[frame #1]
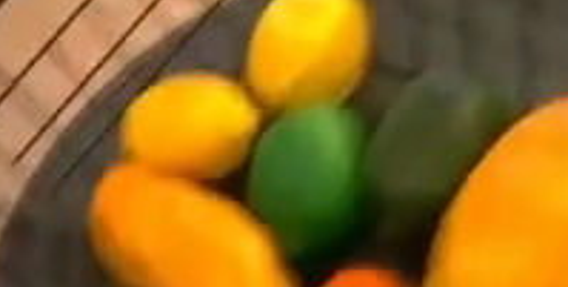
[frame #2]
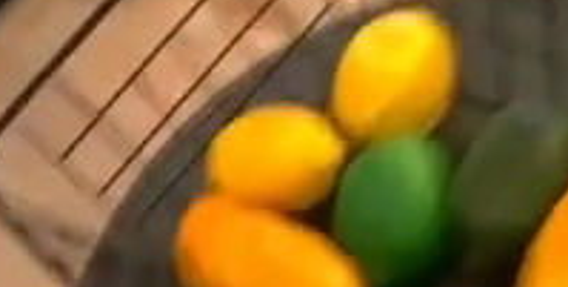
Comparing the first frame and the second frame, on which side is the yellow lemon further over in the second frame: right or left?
right
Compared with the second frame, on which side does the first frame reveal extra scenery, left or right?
right
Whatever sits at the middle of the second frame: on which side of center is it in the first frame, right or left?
left
